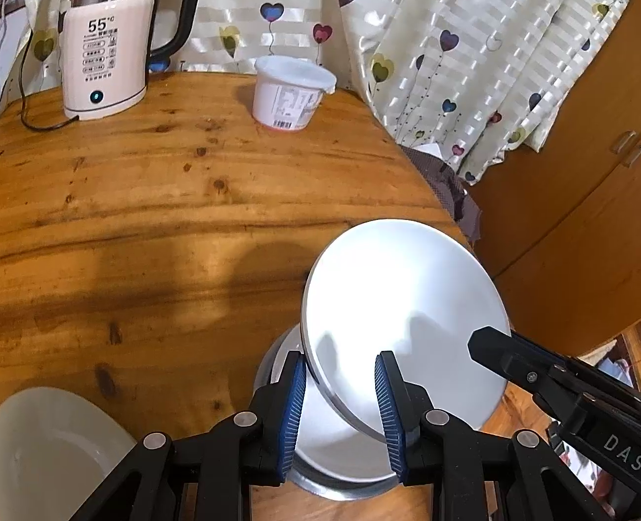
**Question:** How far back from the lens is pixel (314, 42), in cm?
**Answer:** 53.5 centimeters

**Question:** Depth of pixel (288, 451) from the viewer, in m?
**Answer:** 0.074 meters

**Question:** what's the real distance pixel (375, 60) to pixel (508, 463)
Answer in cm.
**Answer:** 77.4 centimeters

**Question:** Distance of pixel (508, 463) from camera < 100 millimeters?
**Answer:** Yes

